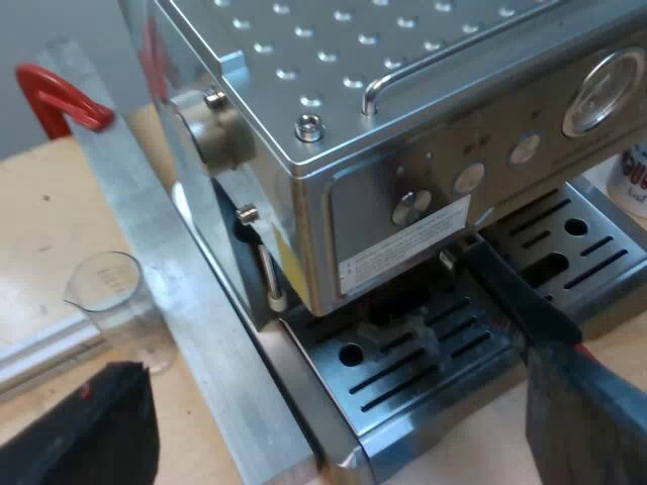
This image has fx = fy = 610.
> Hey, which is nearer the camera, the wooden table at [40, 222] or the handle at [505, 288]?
The handle
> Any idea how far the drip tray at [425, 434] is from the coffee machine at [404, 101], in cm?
29 cm
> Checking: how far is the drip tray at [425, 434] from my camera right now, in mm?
439 mm
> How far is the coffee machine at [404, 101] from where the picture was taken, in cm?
22 cm
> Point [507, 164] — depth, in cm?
27 cm
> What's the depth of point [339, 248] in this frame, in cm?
25 cm
